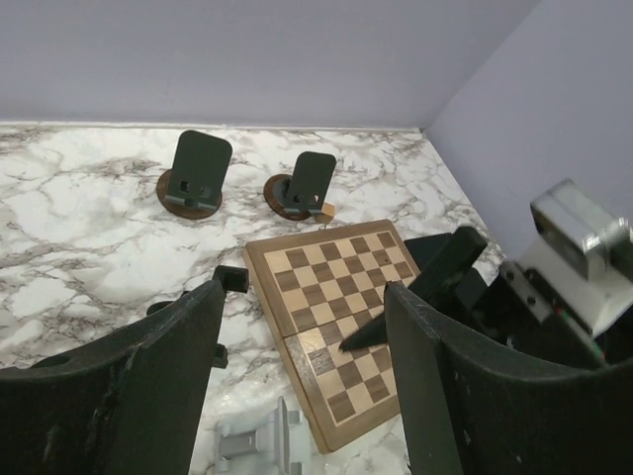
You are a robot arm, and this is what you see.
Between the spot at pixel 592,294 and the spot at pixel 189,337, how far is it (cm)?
20.4 centimetres.
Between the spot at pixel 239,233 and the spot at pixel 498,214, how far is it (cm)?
62.4 centimetres.
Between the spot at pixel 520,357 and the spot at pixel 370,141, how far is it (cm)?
82.1 centimetres.
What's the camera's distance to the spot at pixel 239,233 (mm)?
575 millimetres.
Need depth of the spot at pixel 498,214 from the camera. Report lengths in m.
0.893 metres.
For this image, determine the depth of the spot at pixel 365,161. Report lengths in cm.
80.9 centimetres.
